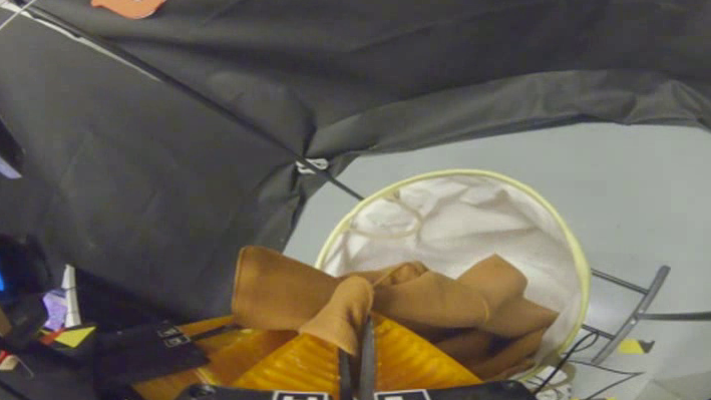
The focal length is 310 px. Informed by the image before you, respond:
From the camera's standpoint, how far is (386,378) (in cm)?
8.3

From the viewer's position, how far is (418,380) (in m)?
0.081

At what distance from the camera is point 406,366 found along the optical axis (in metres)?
0.089

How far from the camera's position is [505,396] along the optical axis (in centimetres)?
5.9

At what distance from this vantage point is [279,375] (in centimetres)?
8.4

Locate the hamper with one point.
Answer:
(471, 221)

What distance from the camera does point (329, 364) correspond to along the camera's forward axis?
0.301ft
